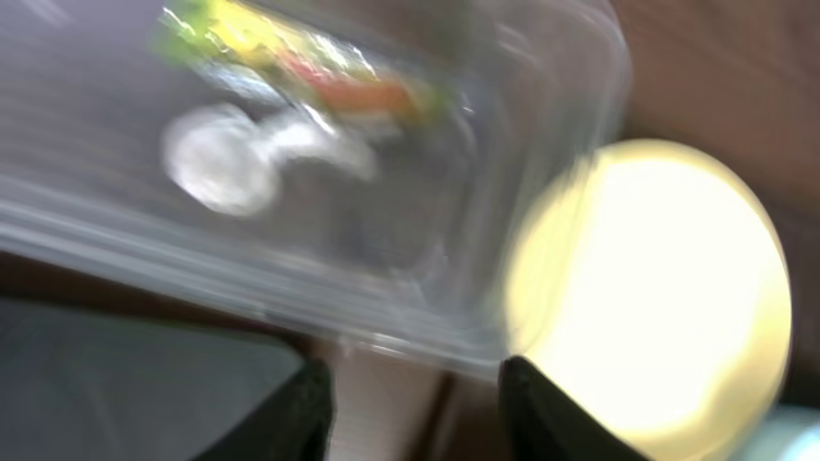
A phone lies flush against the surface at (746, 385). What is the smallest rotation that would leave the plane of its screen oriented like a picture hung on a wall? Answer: around 37°
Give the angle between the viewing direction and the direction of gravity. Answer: around 10°
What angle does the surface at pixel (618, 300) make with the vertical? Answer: around 88°
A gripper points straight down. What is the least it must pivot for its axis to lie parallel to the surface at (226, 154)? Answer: around 90°
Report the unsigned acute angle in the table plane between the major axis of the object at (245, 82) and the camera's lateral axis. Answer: around 20°
